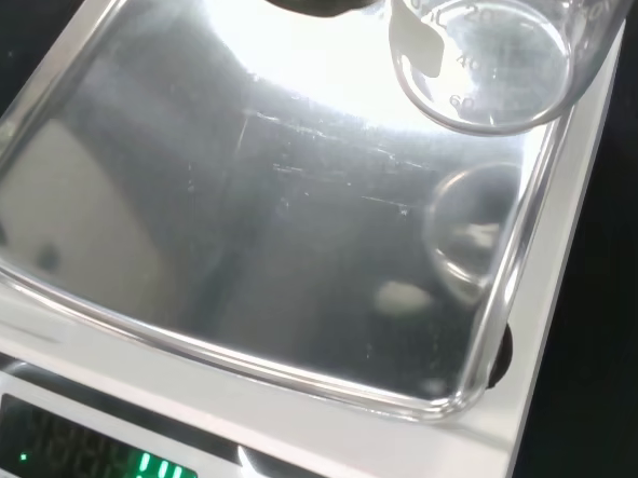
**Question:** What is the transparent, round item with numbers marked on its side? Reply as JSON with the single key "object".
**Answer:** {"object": "beaker"}

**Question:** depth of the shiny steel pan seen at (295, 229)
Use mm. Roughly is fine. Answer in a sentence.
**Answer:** I'd say 204 millimeters.

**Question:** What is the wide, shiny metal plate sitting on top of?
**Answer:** The shiny metal plate is on top of a white digital scale.

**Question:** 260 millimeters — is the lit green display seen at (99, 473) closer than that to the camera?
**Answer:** Yes.

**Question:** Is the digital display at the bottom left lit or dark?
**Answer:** Lit, showing green digits

